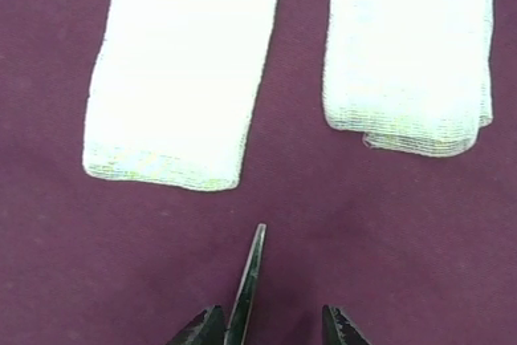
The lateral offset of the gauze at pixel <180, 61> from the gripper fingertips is 2.7 cm left.
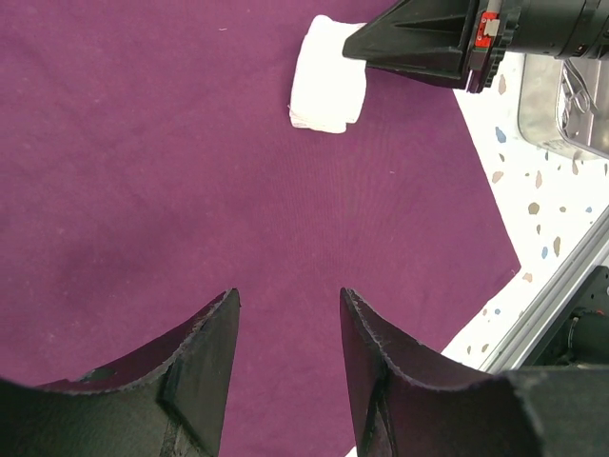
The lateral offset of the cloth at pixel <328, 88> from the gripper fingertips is 2.3 cm right.
